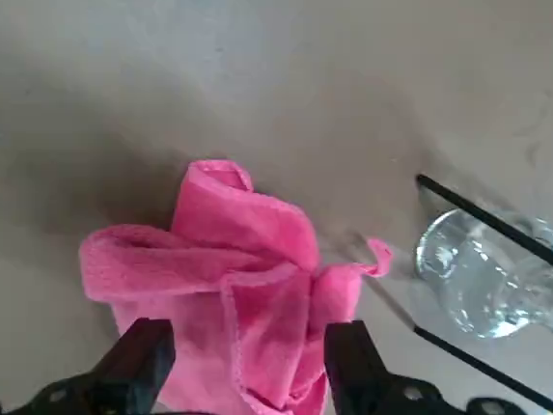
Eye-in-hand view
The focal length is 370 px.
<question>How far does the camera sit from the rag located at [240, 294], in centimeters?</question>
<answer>The depth is 15.9 cm.</answer>
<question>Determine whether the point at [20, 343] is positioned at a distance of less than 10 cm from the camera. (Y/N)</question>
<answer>N</answer>
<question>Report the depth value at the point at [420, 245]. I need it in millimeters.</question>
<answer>It's about 240 mm away.</answer>
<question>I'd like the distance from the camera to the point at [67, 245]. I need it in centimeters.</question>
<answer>Roughly 17.4 cm.</answer>
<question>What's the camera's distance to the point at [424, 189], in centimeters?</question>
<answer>That's 22.8 cm.</answer>
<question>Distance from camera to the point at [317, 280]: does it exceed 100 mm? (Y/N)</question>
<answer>Y</answer>
